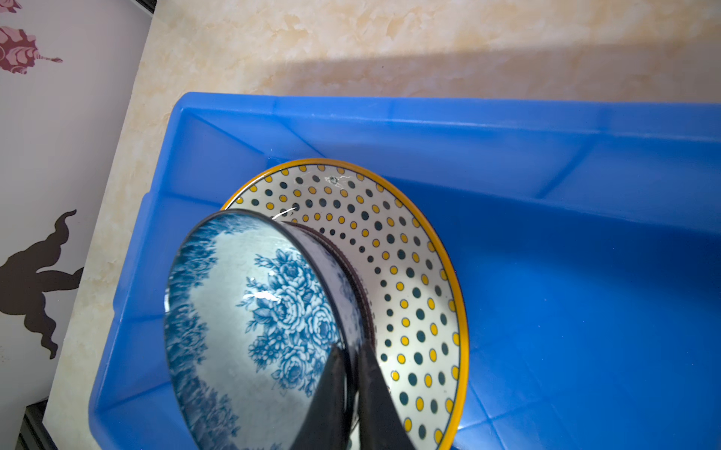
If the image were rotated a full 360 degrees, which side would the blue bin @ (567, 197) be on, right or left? Right
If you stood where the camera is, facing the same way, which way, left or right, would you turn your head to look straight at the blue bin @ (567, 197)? Right
